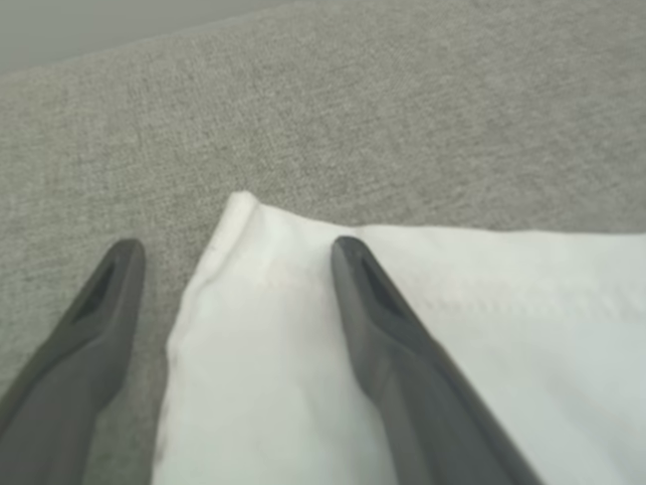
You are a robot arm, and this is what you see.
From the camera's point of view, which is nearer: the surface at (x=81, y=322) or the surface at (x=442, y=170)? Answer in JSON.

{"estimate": "surface at (x=81, y=322)"}

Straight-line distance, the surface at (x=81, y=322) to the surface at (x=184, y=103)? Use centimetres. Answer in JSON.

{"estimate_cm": 6.8}

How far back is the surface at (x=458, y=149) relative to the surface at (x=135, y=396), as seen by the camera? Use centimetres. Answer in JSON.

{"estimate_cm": 2.8}

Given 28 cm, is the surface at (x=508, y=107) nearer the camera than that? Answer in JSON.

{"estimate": true}

